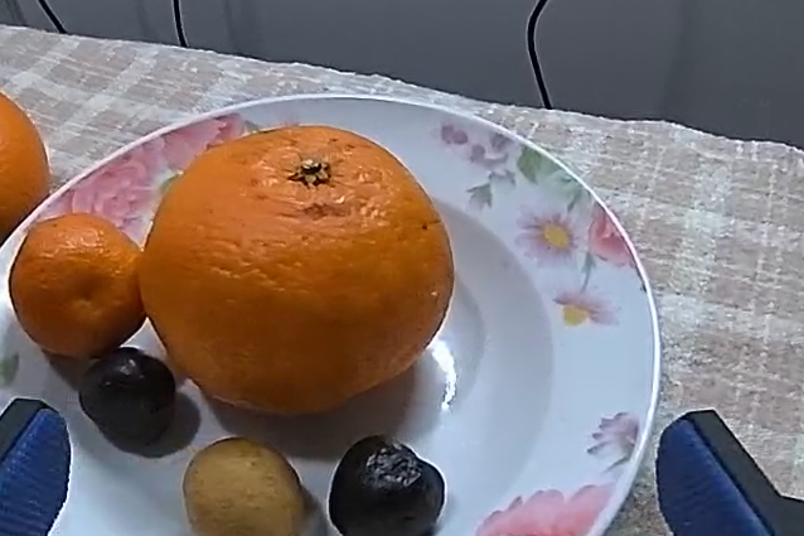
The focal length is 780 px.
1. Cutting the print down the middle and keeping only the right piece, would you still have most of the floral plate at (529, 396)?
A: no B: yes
B
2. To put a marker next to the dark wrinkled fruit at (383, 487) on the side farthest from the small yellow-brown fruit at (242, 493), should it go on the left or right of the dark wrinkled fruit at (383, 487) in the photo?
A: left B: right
B
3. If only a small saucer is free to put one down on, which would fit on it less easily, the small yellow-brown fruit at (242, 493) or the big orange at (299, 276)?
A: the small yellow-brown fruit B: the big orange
B
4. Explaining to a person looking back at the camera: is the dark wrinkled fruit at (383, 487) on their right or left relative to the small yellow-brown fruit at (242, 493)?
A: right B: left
B
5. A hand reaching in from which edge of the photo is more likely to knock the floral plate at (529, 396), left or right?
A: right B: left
A
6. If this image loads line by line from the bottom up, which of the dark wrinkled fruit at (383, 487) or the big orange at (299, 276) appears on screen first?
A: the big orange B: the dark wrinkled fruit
B
